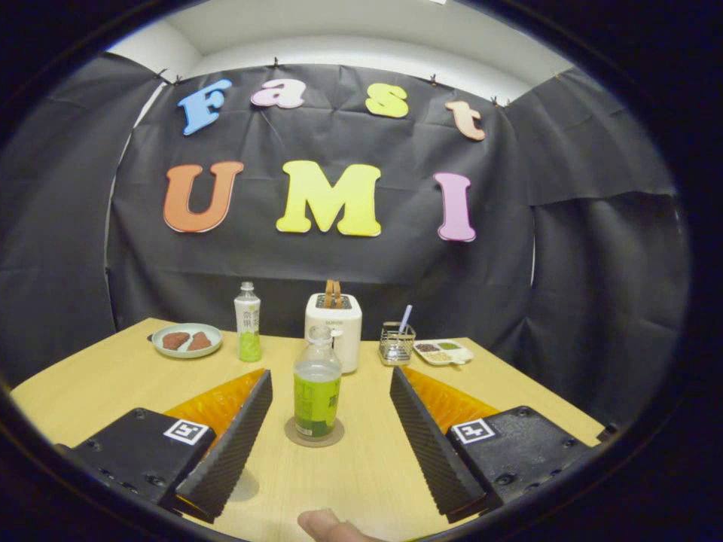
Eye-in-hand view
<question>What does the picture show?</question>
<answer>A gripper's two jaws reach over a light wooden table toward a green-labelled bottle, with a toaster, food and other items behind it and colourful letters on a black backdrop.</answer>
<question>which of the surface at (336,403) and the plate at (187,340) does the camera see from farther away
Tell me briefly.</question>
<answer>The plate at (187,340) is deeper.</answer>
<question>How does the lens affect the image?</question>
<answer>The wide fisheye lens bends the scene and leaves dark, rounded edges.</answer>
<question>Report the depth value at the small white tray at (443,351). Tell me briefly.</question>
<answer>Depth: 63.1 cm.</answer>
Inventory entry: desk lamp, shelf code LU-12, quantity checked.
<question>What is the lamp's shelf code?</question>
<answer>The desk lamp's shelf code is LU-12.</answer>
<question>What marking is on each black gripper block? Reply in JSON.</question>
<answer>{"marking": "black and white square tag"}</answer>
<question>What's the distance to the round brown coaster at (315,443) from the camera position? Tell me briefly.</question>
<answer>Somewhere near 27.0 cm.</answer>
